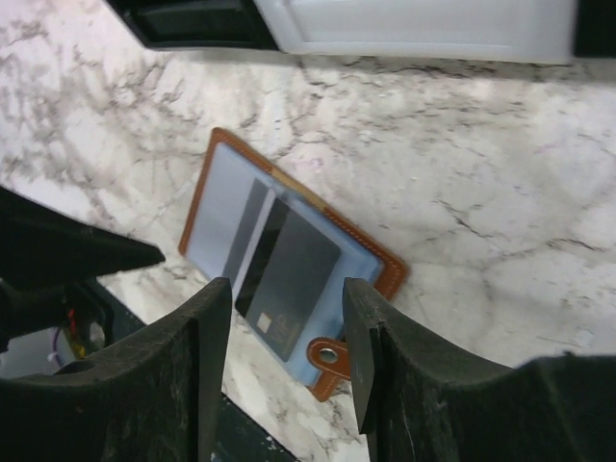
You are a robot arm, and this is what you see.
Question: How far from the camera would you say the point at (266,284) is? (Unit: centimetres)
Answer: 25.3 cm

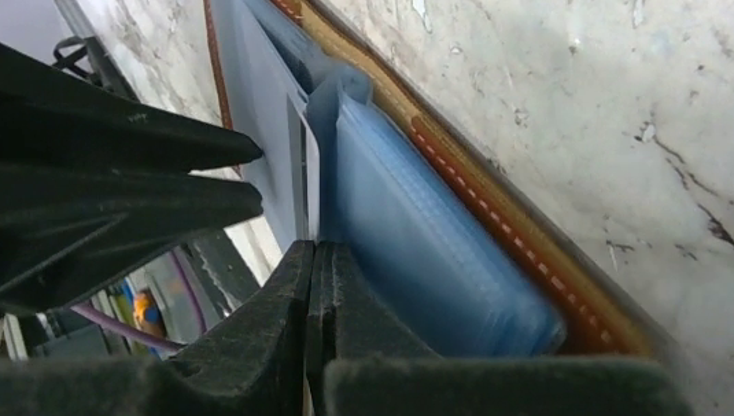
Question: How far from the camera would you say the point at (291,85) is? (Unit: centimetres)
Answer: 14.0 cm

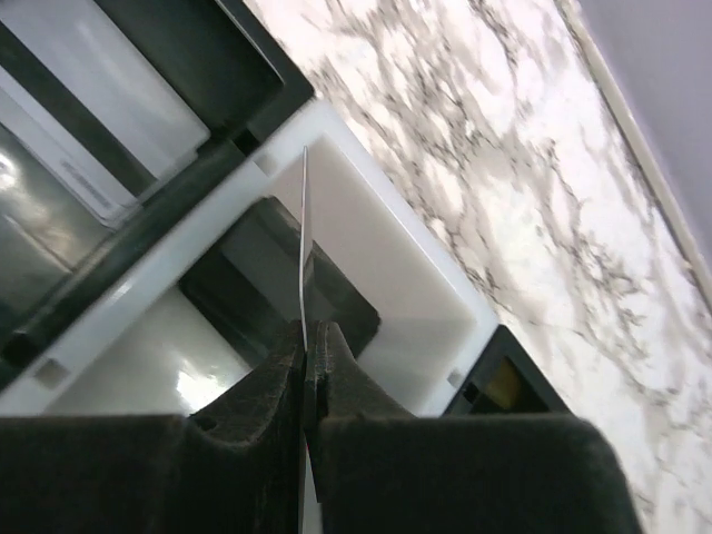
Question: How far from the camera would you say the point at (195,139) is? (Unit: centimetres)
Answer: 21.8 cm

